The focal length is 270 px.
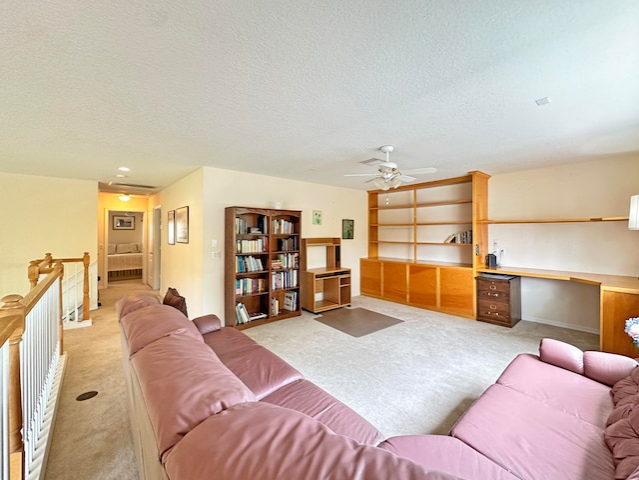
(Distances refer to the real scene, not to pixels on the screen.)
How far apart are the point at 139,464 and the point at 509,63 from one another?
10.2 ft

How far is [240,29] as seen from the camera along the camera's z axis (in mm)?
1345

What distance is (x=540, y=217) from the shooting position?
4.28 m

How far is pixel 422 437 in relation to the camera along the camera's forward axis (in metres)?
1.31

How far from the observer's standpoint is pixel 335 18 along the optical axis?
1277 millimetres

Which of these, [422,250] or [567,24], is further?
[422,250]

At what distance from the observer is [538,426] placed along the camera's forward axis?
1.43 metres

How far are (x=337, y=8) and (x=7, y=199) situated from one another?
6084mm

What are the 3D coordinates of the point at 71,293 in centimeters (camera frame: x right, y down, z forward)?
(-450, 97, 497)

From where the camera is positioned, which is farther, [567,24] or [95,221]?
[95,221]

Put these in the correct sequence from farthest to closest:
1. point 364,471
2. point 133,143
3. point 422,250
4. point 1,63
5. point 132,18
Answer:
point 422,250
point 133,143
point 1,63
point 132,18
point 364,471

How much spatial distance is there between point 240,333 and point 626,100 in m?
3.64

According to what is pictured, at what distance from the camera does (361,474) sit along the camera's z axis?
53 centimetres

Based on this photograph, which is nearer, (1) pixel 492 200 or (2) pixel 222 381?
(2) pixel 222 381

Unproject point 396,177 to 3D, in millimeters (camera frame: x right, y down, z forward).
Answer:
(895, -722, 3168)

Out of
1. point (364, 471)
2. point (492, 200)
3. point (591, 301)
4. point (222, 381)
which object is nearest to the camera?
point (364, 471)

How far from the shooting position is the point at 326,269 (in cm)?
538

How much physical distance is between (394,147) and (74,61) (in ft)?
9.14

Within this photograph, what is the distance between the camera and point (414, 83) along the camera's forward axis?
71.6 inches

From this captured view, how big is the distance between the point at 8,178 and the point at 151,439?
19.4 feet

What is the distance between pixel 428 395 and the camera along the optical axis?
236 centimetres

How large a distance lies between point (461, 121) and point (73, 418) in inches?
156

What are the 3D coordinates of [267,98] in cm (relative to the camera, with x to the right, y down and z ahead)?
(-39, -104, 202)
